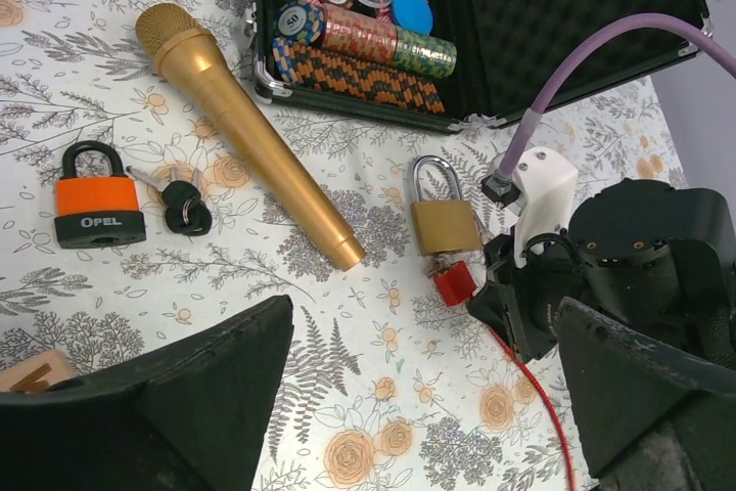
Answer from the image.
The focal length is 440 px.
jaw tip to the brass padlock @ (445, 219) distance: 271 mm.
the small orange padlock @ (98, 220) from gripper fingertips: 238 mm.
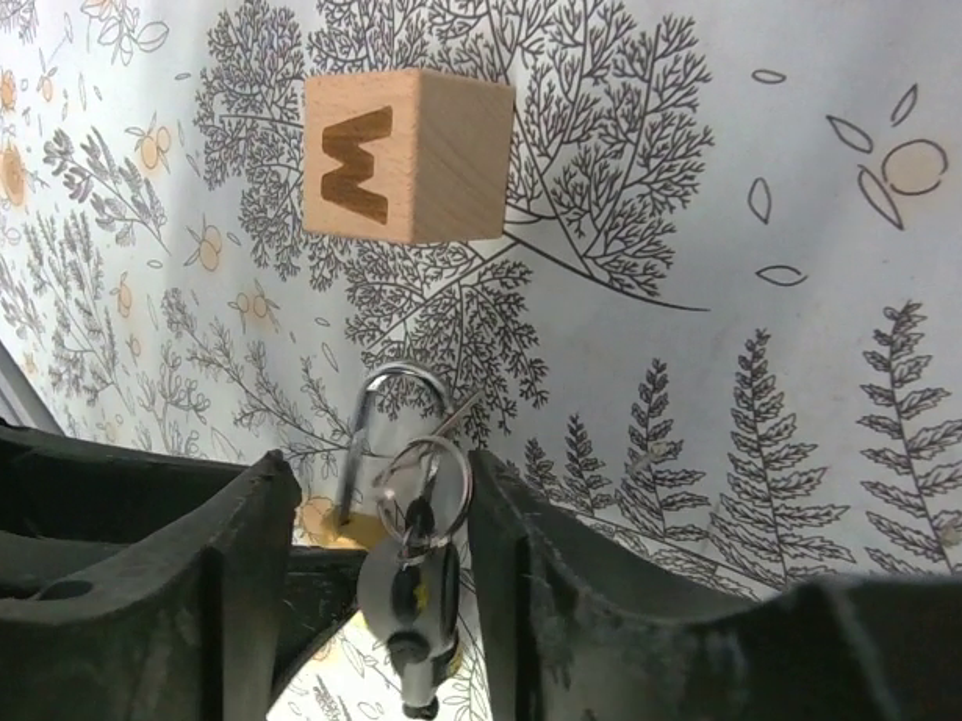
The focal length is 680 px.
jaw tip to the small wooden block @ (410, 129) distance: 71 mm.
